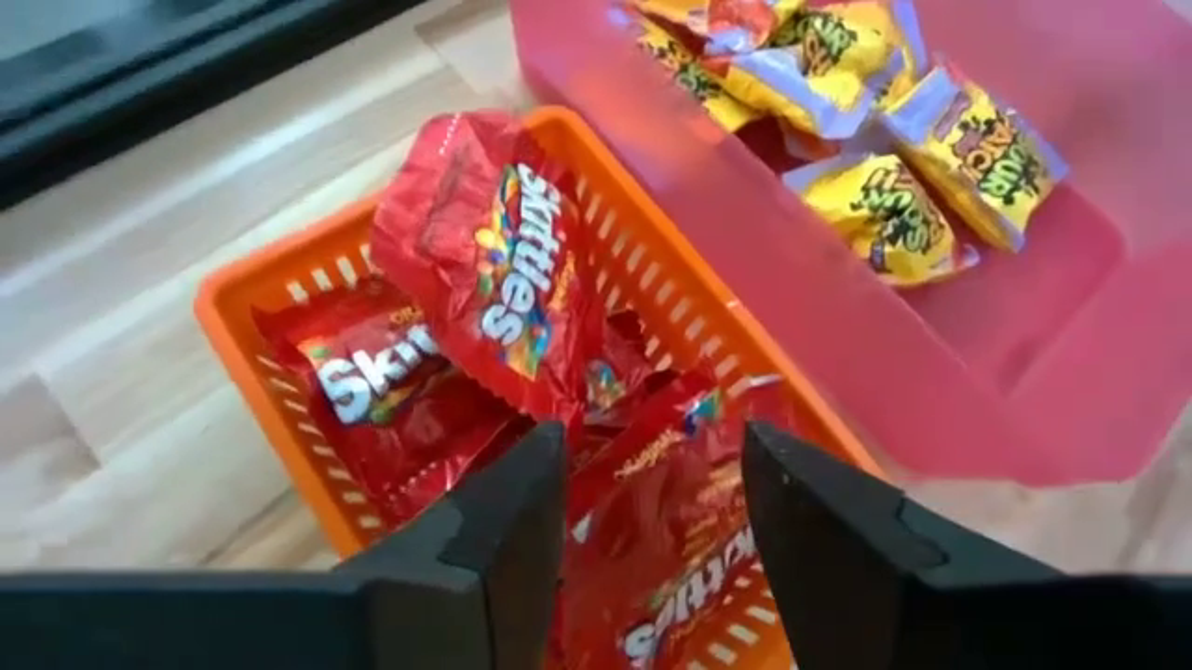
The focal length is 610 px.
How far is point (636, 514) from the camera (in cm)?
13.7
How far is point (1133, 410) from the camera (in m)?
0.168
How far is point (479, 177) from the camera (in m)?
0.154
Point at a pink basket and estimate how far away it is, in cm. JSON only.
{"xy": [1008, 373], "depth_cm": 23.3}
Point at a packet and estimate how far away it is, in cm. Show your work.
Pixel: (975, 147)
Opposite edges: (913, 90), (1033, 210)
Span in the image = √((1033 - 913)² + (210 - 90)²) = 170 px
Actual span ≈ 6.8 cm
Depth = focal length × actual span / span in the image = 610 × 6.8 / 170 = 24.4 cm
